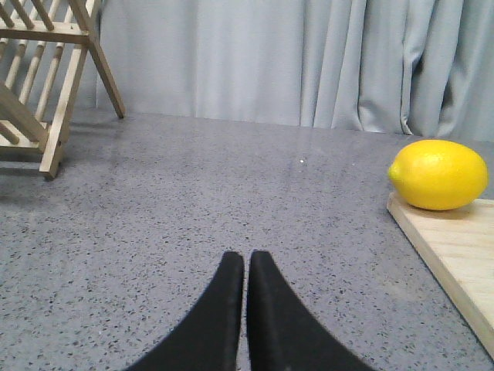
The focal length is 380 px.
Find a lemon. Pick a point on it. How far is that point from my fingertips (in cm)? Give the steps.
Where the fingertips would meet: at (246, 278), depth ≈ 11.6 cm
Lemon: at (440, 175), depth ≈ 32.7 cm
Forward = object depth - fingertip depth = 32.7 - 11.6 = 21.1 cm
Right of the fingertips ≈ 16.5 cm
Down from the fingertips ≈ -2.9 cm
Straight-line distance = sqrt(forward^2 + right^2 + down^2) = sqrt(21.1^2 + 16.5^2 + (-2.9)^2) = 26.9 cm
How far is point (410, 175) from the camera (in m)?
0.336
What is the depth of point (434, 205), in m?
0.340
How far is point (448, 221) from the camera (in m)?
0.341
